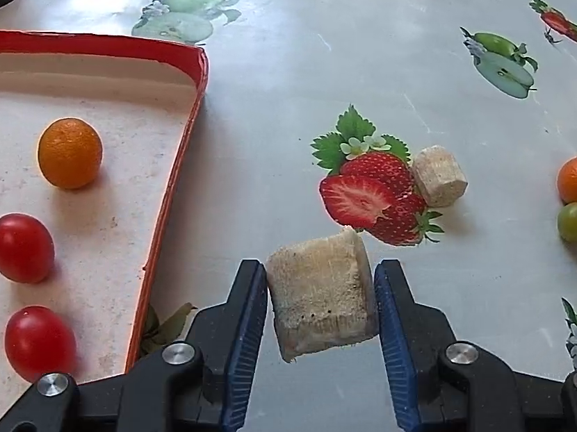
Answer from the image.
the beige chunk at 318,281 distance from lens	10.6 centimeters
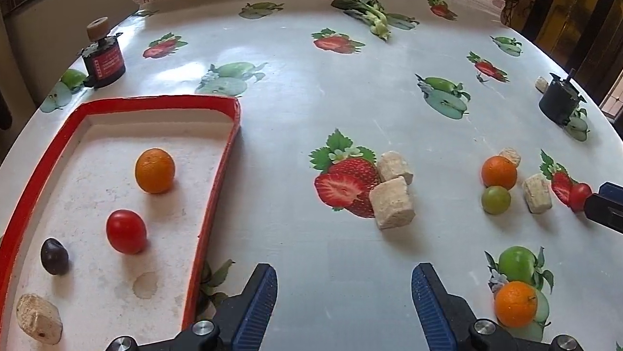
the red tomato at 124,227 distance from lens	15.5 centimeters
